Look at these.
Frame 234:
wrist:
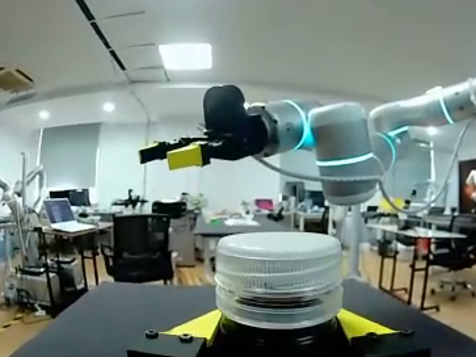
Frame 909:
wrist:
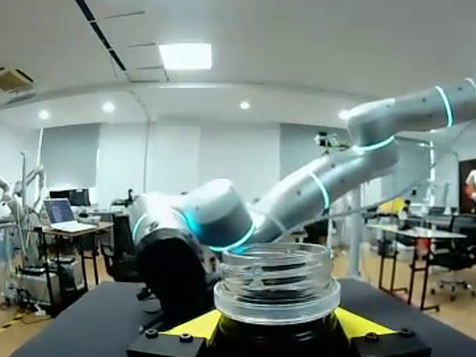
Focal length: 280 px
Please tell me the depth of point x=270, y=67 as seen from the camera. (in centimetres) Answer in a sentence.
From the viewpoint of this photo, point x=270, y=67 is 307 centimetres away.

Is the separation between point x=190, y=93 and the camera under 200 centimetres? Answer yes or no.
no

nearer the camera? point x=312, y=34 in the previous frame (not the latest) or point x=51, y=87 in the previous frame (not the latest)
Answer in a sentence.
Looking at point x=312, y=34 in the previous frame (not the latest) and point x=51, y=87 in the previous frame (not the latest), what sits nearer the lens is point x=312, y=34 in the previous frame (not the latest).

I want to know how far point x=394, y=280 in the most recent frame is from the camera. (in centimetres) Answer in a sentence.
The estimated depth of point x=394, y=280 in the most recent frame from the camera is 275 centimetres.

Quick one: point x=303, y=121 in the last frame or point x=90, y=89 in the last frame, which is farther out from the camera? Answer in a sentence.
Of point x=90, y=89 in the last frame and point x=303, y=121 in the last frame, the one sitting further away is point x=303, y=121 in the last frame.

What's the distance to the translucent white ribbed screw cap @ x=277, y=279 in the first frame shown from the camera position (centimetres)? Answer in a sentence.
By my estimate, the translucent white ribbed screw cap @ x=277, y=279 in the first frame shown is 8 centimetres from the camera.

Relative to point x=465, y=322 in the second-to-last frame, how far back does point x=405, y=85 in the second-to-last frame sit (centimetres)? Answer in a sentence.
The range offset of point x=405, y=85 in the second-to-last frame beyond point x=465, y=322 in the second-to-last frame is 149 centimetres.

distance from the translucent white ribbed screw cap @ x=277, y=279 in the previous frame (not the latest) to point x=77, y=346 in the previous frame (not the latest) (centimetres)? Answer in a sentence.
The vector from the translucent white ribbed screw cap @ x=277, y=279 in the previous frame (not the latest) to point x=77, y=346 in the previous frame (not the latest) has a length of 42 centimetres.

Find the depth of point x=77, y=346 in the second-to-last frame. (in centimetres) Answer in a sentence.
Point x=77, y=346 in the second-to-last frame has a depth from the camera of 32 centimetres.

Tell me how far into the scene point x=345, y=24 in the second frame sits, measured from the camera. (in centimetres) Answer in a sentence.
The camera is separated from point x=345, y=24 in the second frame by 206 centimetres.

